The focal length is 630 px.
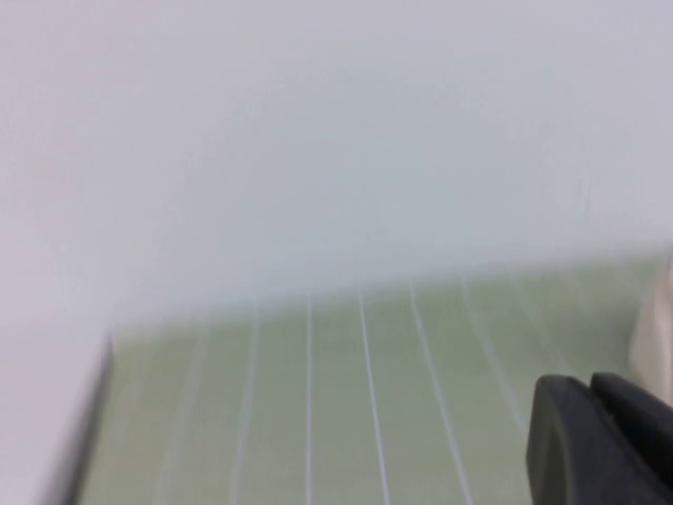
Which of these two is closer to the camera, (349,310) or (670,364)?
(670,364)

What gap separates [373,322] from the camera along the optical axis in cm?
58.9

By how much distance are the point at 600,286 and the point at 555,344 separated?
0.363ft

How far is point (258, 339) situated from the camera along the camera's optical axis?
0.590 meters

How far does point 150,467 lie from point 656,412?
1.382ft

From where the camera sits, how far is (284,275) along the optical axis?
0.636 m

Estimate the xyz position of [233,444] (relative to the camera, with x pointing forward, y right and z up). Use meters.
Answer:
(0.465, -0.072, -0.134)

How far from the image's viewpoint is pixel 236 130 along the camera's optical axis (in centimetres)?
57.0

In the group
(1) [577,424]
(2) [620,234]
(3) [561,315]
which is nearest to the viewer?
(1) [577,424]

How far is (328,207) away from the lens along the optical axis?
608 millimetres

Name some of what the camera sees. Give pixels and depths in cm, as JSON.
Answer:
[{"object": "pouch", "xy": [657, 316], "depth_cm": 41.9}]

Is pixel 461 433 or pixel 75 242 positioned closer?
pixel 461 433

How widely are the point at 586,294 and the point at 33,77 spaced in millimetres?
523

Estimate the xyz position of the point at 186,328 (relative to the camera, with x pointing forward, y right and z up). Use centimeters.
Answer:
(62.6, -14.3, -6.7)

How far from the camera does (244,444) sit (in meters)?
0.463

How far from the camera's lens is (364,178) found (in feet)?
1.961

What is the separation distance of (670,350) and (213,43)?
0.416 metres

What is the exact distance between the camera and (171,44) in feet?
1.756
